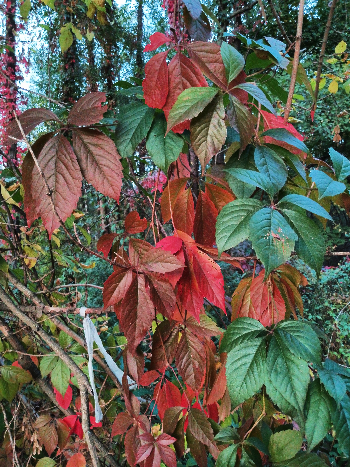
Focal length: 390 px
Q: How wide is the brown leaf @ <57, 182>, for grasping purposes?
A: 6 cm.
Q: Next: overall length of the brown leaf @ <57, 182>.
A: 12 cm.
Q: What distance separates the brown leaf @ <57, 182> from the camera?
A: 48 cm.
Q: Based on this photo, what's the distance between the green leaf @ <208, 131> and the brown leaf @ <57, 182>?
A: 19 cm.
